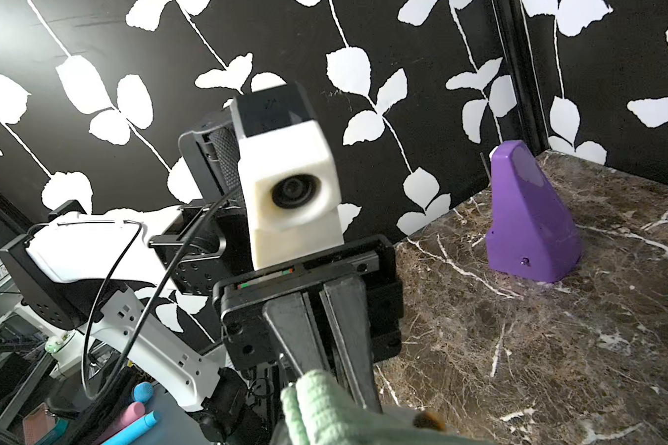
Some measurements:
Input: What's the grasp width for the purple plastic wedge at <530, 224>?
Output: around 109 millimeters
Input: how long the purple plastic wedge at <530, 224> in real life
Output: around 164 millimeters
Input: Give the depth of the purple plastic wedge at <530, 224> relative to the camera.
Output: around 467 millimeters
